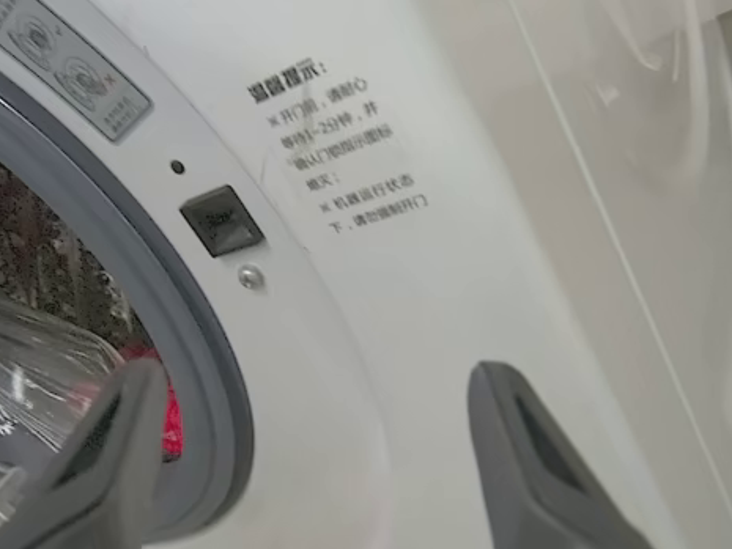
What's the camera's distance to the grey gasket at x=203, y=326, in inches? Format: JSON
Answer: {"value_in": 11.4}
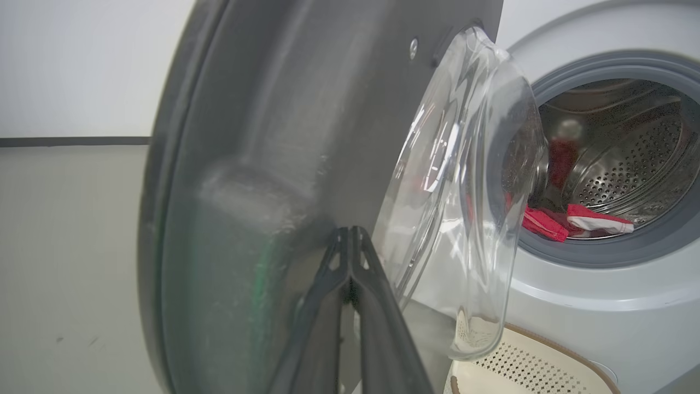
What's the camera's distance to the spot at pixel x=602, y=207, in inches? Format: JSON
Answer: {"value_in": 26.9}
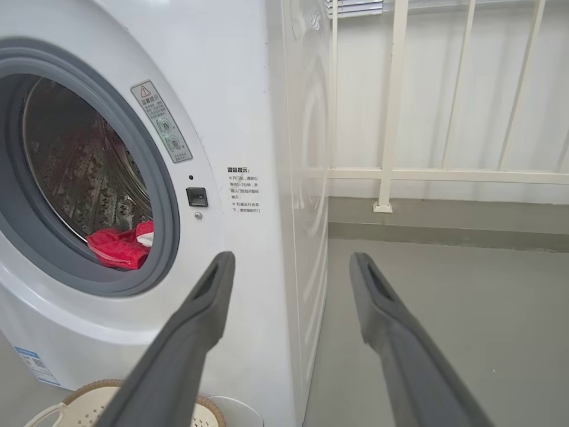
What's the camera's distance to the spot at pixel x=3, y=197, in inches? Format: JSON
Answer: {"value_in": 17.0}
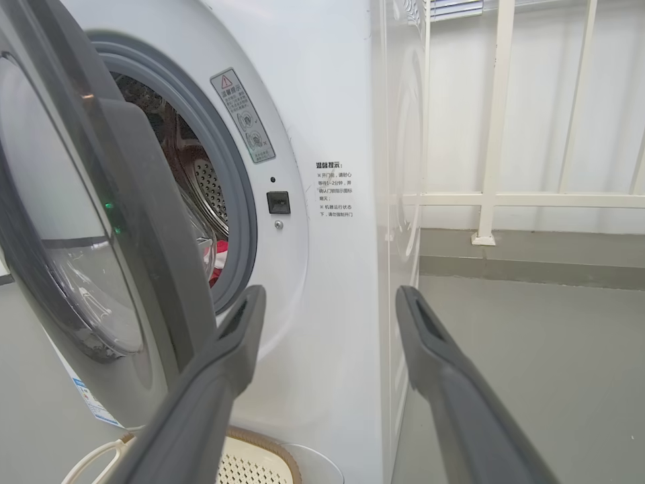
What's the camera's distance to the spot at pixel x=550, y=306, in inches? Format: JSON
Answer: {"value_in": 36.3}
